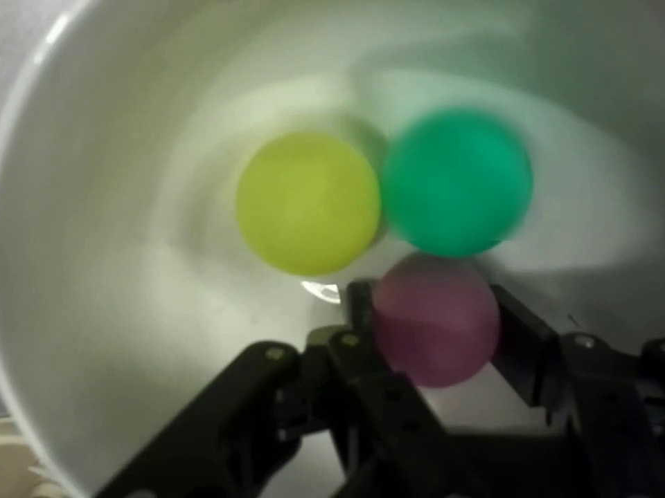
**Question:** Would turning the camera to the left make the magenta ball located at (x=436, y=312) drift toward the edge of the frame?
**Answer:** yes

**Question:** Suppose the yellow ball located at (x=307, y=196) leans over sideways onto the magenta ball located at (x=436, y=312). Which side of the yellow ball located at (x=307, y=196) should be propped, left or right, camera's view?
**Answer:** right

**Question:** Which is nearer the right edge of the frame, the green ball located at (x=458, y=182) or the yellow ball located at (x=307, y=196)?
**Answer:** the green ball

